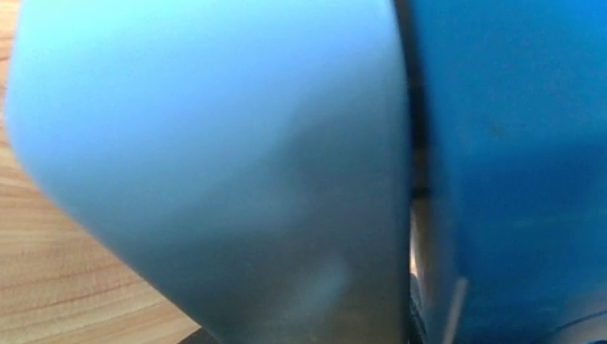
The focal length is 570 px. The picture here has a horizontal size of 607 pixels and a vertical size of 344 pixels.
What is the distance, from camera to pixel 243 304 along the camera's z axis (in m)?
0.062

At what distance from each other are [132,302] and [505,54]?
0.158 metres

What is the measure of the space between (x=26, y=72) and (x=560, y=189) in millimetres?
39

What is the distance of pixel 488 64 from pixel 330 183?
1.6cm

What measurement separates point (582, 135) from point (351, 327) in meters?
0.044

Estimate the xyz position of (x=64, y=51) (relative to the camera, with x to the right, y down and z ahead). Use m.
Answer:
(-0.017, -0.009, 0.043)

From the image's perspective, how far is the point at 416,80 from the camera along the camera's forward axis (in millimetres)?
42

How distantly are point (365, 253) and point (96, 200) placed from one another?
2.5 cm

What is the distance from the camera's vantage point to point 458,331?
0.054m

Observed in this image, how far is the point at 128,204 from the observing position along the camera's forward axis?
0.150 ft

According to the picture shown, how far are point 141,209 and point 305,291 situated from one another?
22 mm

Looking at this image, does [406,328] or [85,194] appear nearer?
[85,194]

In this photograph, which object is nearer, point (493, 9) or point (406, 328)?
point (493, 9)

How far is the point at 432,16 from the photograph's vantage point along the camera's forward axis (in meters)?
0.040

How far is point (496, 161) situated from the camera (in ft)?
0.120

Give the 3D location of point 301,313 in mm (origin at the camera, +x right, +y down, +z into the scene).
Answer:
(0, 17, 66)

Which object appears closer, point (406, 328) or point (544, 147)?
point (544, 147)

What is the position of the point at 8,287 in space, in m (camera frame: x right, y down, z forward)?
(-0.080, 0.032, 0.158)

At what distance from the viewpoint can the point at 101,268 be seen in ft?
0.568

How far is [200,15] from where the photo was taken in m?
0.043

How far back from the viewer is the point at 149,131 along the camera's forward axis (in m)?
0.043
